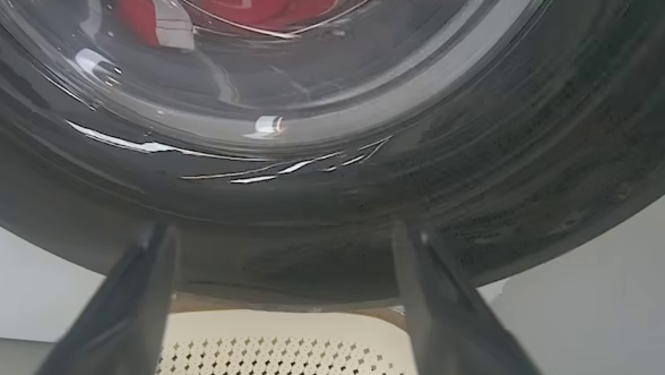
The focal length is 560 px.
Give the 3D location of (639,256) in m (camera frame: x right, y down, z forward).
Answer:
(0.464, 0.104, 0.885)

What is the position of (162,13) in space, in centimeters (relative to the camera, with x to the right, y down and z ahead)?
(-11.2, -11.4, 34.6)

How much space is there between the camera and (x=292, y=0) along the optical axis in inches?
14.44

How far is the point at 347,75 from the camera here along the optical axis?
355mm

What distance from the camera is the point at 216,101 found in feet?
1.158

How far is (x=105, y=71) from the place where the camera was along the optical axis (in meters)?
0.326

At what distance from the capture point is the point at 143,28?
0.344 metres

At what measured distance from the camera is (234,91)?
13.97 inches

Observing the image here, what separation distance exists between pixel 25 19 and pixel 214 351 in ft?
1.011

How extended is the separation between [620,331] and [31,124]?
0.740 metres

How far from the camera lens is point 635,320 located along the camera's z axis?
0.778 metres

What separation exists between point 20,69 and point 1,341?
31.8cm

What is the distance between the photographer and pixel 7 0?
11.39 inches

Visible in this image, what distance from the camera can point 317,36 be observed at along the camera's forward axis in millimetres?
365

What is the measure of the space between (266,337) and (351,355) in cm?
8.1

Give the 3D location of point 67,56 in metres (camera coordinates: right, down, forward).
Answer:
(-0.161, -0.079, 0.316)
